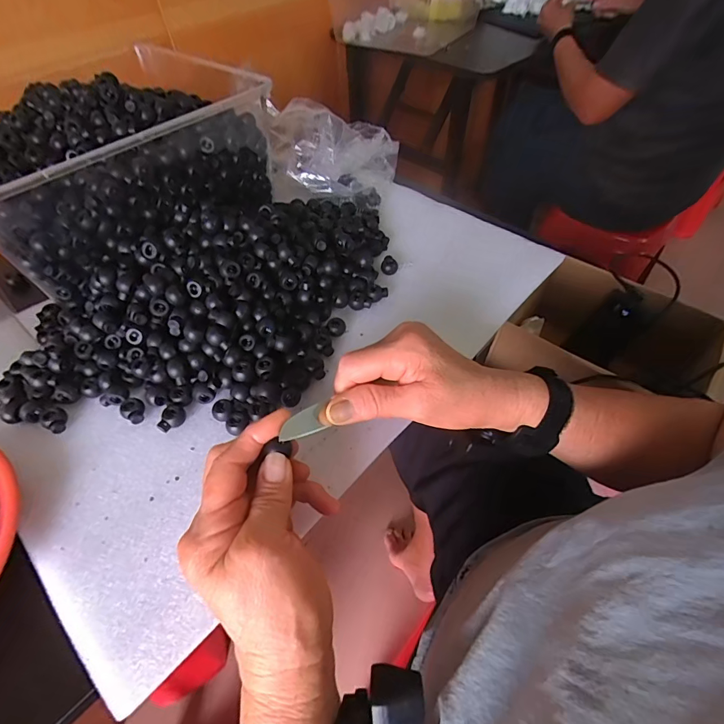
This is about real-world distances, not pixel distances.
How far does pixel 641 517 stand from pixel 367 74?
112.1 cm

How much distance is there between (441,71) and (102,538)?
1018mm

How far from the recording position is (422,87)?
3.180ft

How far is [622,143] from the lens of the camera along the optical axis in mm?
839

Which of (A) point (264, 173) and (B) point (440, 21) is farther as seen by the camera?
(B) point (440, 21)

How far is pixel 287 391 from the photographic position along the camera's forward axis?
330 mm

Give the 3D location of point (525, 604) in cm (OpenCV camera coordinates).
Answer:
(10.2, 15.1, 25.5)

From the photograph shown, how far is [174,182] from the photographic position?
1.255 ft

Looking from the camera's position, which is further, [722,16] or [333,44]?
[333,44]

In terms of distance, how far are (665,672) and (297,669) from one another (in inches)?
6.53

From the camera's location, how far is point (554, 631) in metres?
0.23

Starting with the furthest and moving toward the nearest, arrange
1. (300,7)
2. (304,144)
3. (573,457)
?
(300,7) → (304,144) → (573,457)

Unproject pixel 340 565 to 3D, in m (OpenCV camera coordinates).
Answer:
(-0.050, 0.474, 0.953)

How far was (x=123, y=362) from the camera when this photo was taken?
0.35 m

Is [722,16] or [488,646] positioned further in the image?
[722,16]

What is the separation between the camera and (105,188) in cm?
34.7

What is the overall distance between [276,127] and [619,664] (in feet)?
1.91

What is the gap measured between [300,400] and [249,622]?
169 millimetres

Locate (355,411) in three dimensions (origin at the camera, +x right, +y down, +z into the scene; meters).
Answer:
(-0.004, 0.034, 0.276)

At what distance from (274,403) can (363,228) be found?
0.723 ft

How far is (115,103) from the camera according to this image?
1.279 feet

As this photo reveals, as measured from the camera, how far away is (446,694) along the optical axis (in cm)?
23.8

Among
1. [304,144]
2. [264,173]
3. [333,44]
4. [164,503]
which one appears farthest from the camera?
[333,44]
